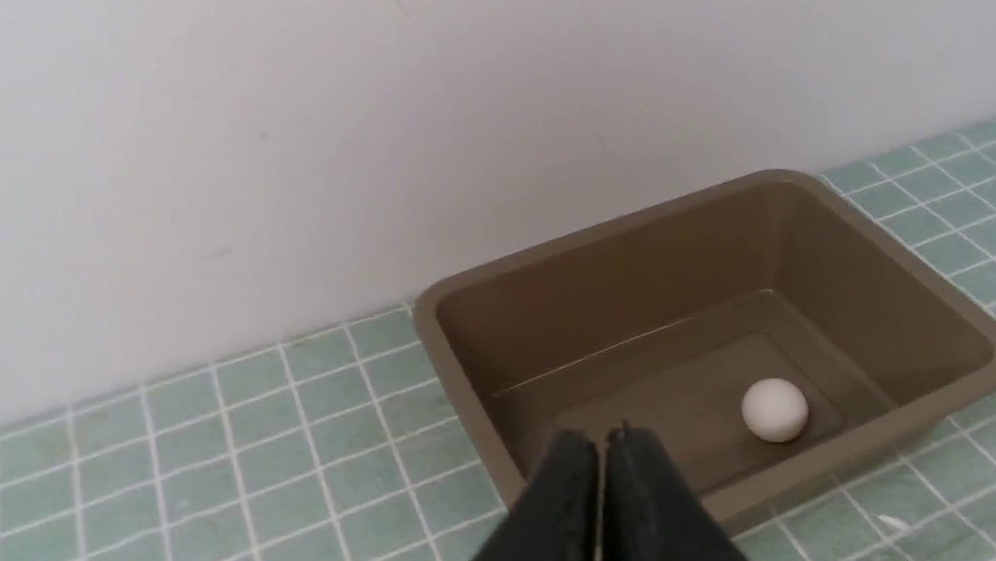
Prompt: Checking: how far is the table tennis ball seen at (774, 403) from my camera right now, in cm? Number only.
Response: 54.6

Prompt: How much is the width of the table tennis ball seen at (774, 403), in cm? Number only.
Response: 4.0

